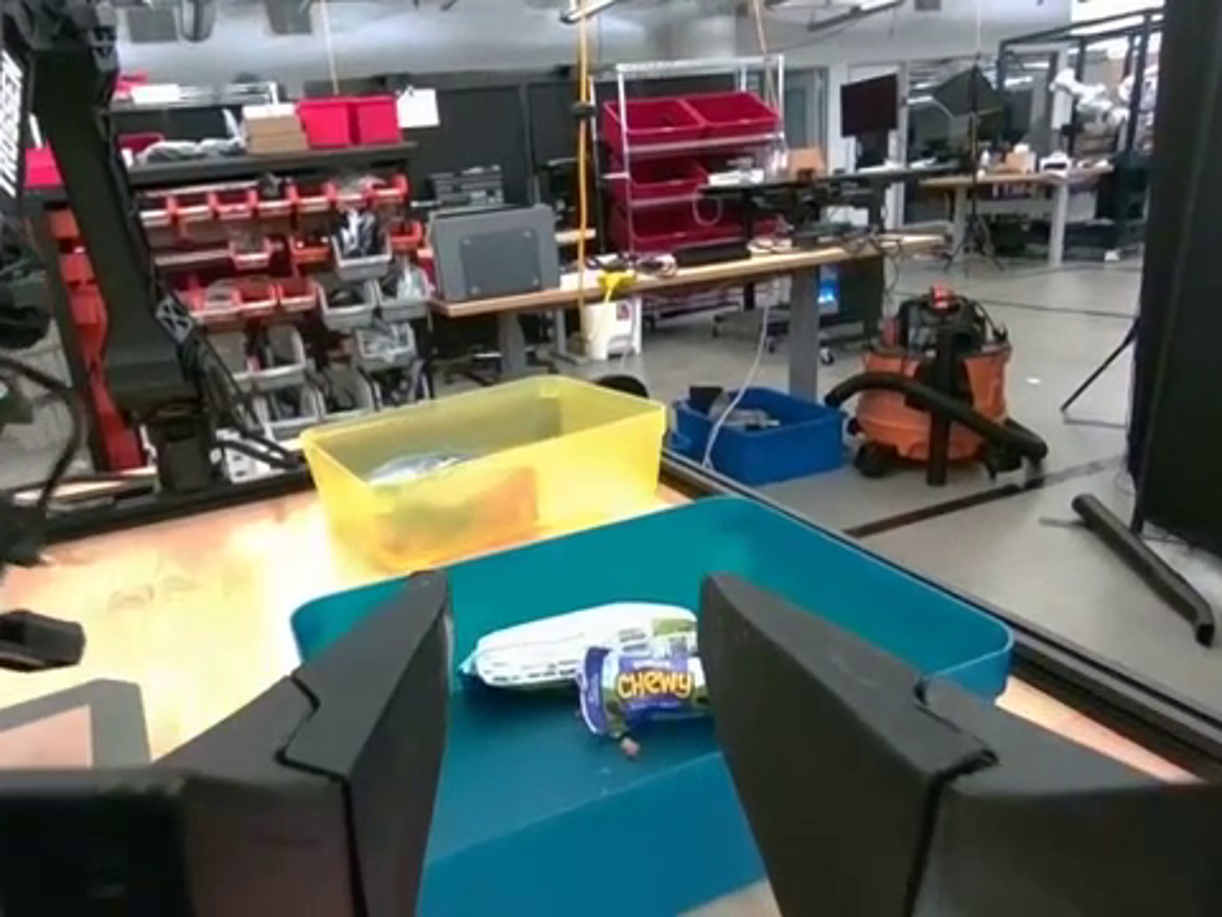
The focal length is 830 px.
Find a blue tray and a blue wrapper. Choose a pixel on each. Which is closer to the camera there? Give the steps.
Blue tray: at (576, 829), depth ≈ 26.1 cm
Blue wrapper: at (642, 689), depth ≈ 38.0 cm
Compare the depths: 26.1 < 38.0
Closer: blue tray
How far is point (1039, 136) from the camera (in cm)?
449.6
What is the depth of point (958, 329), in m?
2.663
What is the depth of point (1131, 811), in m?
0.043
